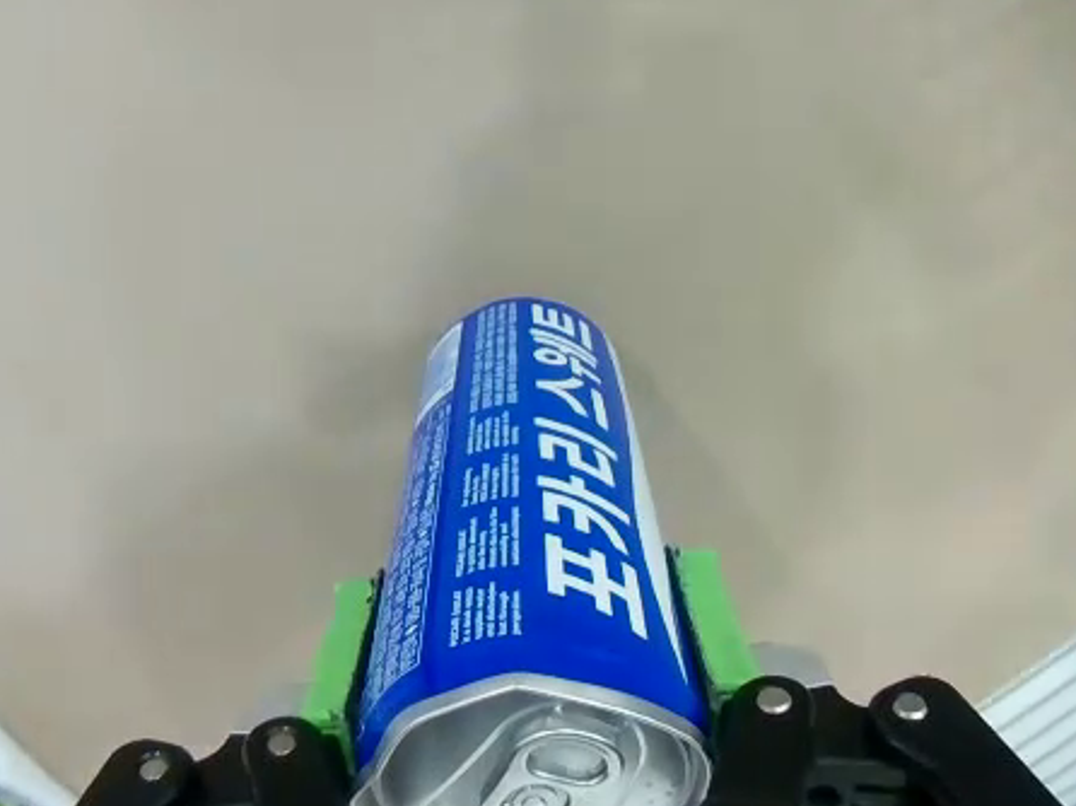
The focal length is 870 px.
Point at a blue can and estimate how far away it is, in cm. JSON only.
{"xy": [534, 713], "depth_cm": 10.8}
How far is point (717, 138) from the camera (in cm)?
22.7
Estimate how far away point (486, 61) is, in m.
0.22
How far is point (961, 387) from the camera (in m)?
0.25
